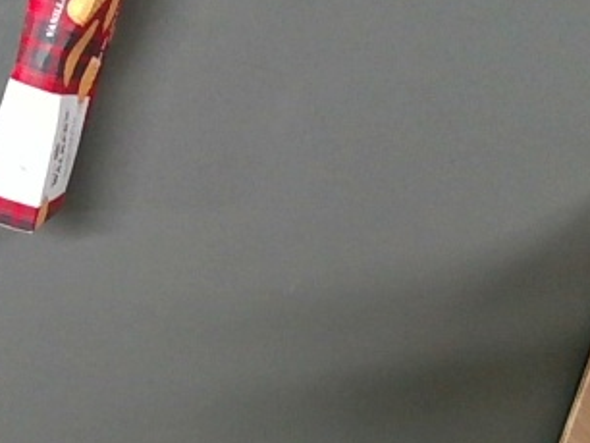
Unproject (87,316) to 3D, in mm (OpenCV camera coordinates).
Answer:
(-167, 76, 585)

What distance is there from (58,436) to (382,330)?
0.286 metres

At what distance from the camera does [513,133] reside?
0.601 metres

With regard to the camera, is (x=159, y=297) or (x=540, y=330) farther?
(x=540, y=330)

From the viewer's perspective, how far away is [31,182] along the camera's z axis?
0.469 m

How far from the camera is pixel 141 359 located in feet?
1.956

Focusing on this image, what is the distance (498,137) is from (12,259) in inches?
15.13

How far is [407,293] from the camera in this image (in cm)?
61.3

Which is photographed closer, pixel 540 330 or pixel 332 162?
pixel 332 162

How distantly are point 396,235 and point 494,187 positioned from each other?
82 mm

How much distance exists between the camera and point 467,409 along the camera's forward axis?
63.7 cm

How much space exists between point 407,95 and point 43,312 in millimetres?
327

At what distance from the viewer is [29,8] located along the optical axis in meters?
0.456

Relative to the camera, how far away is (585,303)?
631 mm

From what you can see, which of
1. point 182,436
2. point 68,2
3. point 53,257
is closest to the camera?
point 68,2

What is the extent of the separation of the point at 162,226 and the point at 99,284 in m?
0.069

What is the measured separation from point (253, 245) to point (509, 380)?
0.244 m

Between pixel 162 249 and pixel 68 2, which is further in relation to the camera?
pixel 162 249

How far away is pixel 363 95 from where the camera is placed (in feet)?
1.911

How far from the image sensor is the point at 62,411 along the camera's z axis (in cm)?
59.6

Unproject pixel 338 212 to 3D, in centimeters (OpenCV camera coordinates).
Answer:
(3.2, -0.5, 59.5)

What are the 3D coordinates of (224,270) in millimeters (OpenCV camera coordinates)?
(-56, 39, 592)

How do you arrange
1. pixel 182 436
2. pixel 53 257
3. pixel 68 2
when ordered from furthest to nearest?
1. pixel 182 436
2. pixel 53 257
3. pixel 68 2
